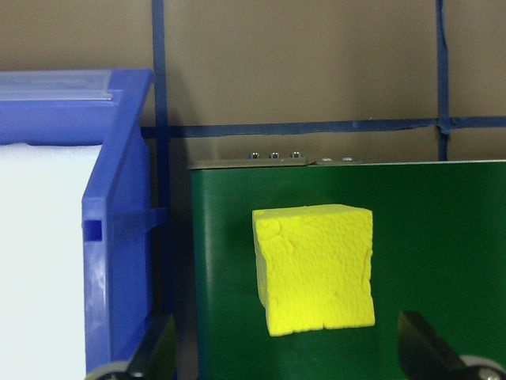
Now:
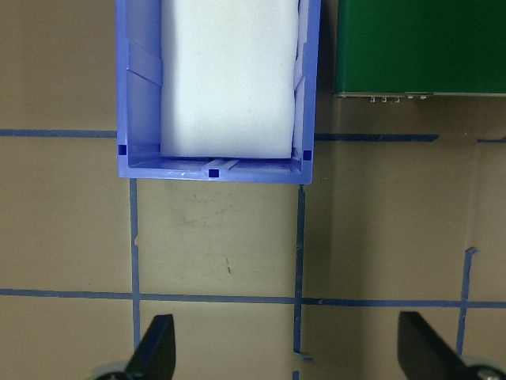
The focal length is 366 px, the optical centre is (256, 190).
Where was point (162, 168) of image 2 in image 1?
out of view
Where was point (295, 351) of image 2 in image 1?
out of view
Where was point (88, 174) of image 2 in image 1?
out of view
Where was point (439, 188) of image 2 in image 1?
out of view
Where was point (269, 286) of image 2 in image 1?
out of view
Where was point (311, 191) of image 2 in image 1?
out of view
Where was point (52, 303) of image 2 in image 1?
out of view
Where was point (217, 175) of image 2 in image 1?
out of view
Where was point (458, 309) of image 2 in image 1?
out of view
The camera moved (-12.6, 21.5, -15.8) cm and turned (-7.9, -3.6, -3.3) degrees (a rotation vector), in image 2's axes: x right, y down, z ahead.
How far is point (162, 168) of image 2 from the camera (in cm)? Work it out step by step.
Match in image 1: out of view, so can't triangulate
Depth by eye ≈ 44.5 cm
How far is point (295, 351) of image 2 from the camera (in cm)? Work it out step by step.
Match in image 1: out of view, so can't triangulate
Depth by eye ≈ 62.8 cm
